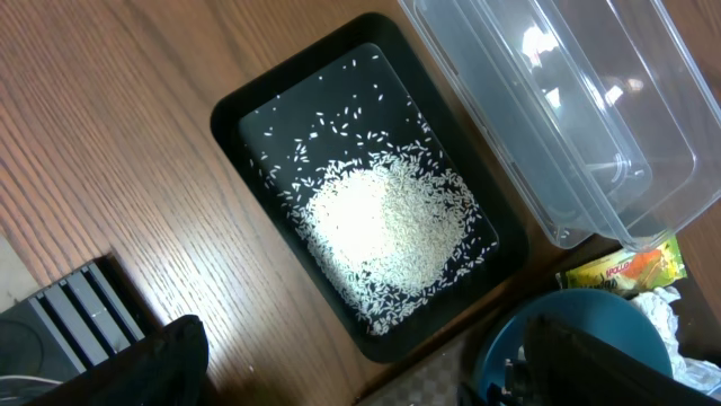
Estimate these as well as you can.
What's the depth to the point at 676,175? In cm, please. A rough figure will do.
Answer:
33 centimeters
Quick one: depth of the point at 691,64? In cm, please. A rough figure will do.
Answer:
30 centimeters
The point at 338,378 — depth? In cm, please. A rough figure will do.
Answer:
35 centimeters
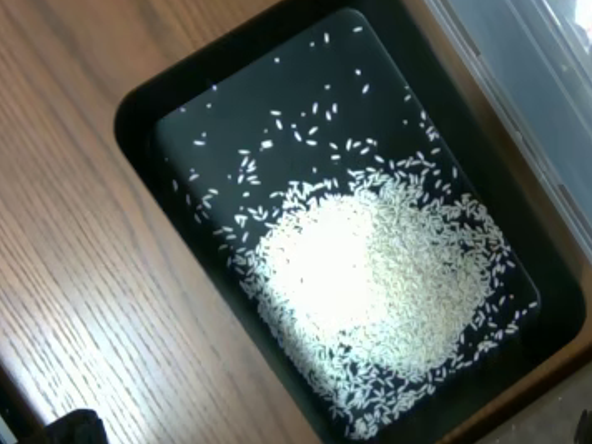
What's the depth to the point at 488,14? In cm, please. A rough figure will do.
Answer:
33 centimeters
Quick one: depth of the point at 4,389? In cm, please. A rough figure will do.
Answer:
34 centimeters
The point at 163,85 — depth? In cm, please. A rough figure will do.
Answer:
34 centimeters
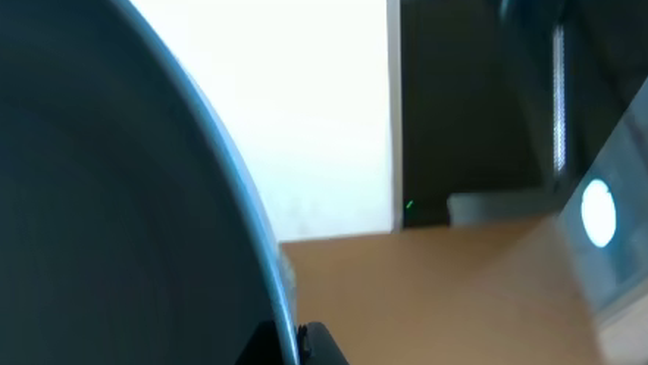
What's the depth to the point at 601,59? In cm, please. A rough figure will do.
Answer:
232 centimeters
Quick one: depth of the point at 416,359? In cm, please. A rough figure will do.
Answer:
118 centimeters
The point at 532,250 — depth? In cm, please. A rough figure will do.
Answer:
128 centimeters
